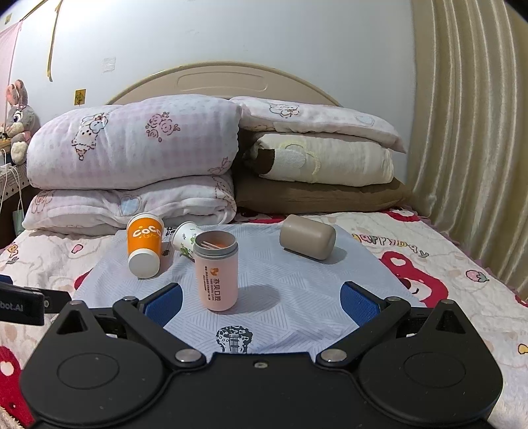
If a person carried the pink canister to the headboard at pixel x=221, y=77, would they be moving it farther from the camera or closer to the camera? Farther
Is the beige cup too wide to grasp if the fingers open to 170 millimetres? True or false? False
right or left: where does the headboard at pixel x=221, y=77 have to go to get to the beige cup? Right
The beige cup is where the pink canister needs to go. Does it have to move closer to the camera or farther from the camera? Farther
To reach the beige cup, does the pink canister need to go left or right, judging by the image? Right
